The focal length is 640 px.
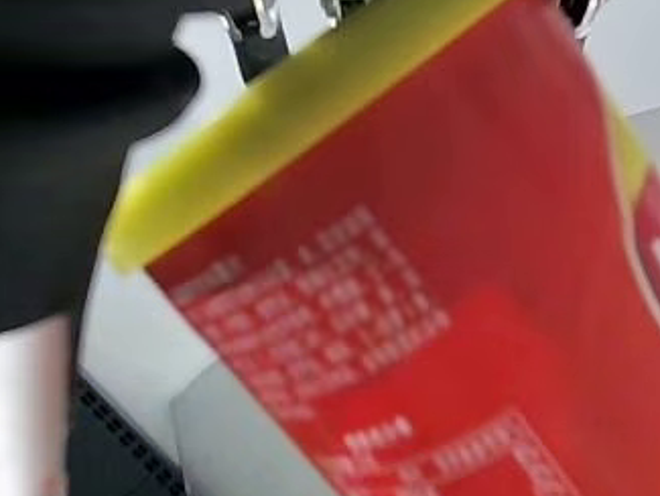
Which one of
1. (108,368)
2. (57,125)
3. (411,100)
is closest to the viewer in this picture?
(57,125)

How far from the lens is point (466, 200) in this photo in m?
0.077

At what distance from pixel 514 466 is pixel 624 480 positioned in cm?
1.7

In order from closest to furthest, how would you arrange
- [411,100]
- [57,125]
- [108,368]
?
[57,125], [411,100], [108,368]

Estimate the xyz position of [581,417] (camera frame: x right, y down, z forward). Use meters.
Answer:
(0.034, 0.023, 0.084)

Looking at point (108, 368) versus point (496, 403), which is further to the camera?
point (108, 368)

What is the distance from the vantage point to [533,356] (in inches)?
3.21

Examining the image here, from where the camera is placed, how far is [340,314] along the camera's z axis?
0.273ft

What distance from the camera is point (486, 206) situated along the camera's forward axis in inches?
3.07

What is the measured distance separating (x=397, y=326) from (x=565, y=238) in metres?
0.025

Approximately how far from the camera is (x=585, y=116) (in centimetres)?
8.1

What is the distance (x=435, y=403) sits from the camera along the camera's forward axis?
0.085 meters

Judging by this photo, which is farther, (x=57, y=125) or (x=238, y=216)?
(x=238, y=216)

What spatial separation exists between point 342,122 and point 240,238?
0.064ft

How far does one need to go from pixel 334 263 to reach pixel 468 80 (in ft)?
0.091

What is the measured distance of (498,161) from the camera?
0.252 ft

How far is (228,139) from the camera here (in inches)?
3.17

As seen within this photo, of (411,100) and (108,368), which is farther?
(108,368)

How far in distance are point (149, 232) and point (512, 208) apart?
1.81 inches

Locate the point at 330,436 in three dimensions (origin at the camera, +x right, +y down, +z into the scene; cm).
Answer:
(0.0, 2.7, 9.3)

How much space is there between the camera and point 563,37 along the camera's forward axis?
0.078 m

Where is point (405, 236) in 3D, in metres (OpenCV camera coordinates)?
(0.009, -0.001, 0.078)

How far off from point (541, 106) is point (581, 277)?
23 millimetres
